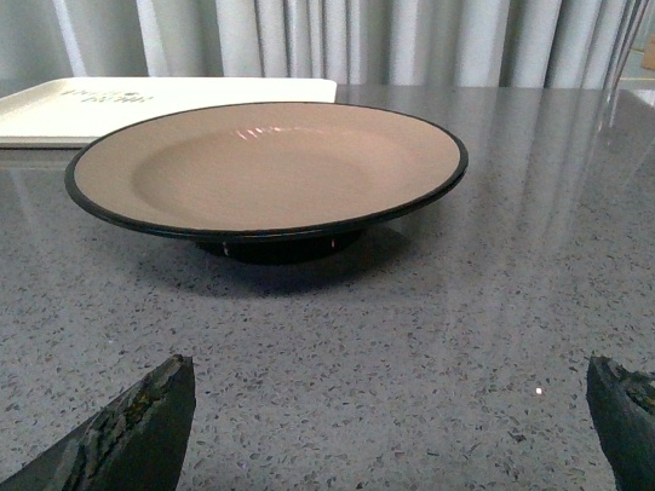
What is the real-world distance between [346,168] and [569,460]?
0.227 m

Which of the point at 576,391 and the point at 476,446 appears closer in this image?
the point at 476,446

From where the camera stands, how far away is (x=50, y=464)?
68mm

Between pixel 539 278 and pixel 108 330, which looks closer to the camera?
pixel 108 330

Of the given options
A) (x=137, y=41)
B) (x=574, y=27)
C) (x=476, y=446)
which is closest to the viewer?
(x=476, y=446)

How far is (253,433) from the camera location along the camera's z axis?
166 millimetres

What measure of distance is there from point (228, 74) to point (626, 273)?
0.623m

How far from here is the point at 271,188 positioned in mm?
321

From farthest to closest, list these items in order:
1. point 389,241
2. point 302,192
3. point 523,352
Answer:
point 302,192, point 389,241, point 523,352

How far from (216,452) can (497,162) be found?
34.2 cm

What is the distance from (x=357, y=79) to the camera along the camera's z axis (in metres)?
0.698

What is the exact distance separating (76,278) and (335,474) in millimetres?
183

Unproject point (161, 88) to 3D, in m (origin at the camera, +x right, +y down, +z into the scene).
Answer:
(-0.222, -0.210, 0.657)

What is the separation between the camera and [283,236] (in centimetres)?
20.1

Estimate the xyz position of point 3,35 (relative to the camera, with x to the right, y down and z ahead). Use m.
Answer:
(-0.485, -0.314, 0.741)

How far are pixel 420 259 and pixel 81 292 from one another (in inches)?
7.07

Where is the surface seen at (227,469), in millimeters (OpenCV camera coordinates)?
(-32, 73, 154)

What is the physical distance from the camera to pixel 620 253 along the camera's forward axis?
0.894ft

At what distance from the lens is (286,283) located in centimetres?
25.0

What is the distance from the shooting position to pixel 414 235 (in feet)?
0.971

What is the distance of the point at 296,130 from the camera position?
368 mm

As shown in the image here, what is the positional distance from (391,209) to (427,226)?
0.317 feet

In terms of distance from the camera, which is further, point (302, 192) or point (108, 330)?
point (302, 192)
